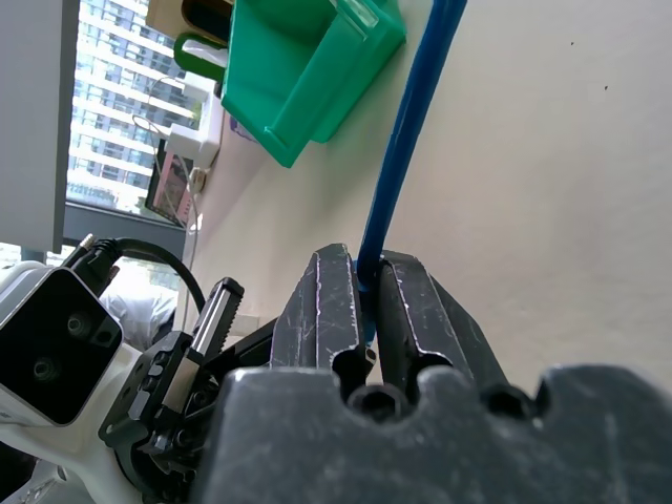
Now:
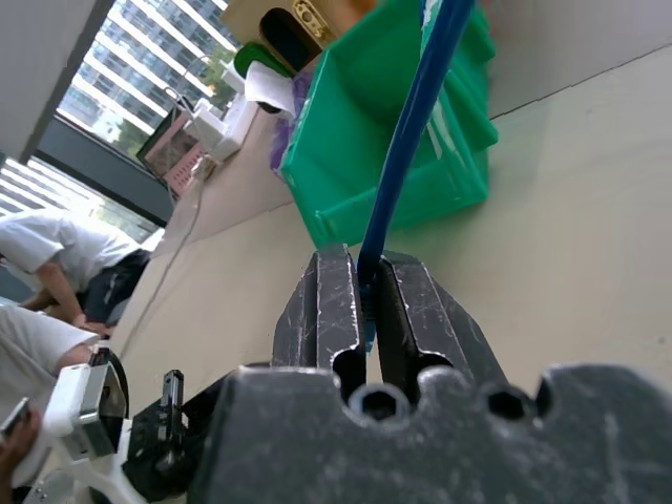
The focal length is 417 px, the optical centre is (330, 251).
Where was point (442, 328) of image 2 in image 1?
on the gripper
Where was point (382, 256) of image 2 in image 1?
on the gripper
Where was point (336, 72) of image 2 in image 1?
[251, 11]
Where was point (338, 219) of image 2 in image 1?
[287, 120]
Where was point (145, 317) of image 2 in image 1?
hidden
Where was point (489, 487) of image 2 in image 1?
on the gripper
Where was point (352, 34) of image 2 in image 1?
out of view
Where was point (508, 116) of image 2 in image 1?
out of view
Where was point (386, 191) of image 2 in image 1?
on the gripper
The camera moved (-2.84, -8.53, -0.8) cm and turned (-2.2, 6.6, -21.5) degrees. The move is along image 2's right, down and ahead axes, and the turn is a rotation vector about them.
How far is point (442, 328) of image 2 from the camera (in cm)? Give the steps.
Match in image 1: it moves with the camera, so can't triangulate
Estimated depth ~ 6.7 cm
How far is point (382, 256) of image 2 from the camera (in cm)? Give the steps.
Match in image 1: it moves with the camera, so can't triangulate
Estimated depth ~ 8.8 cm
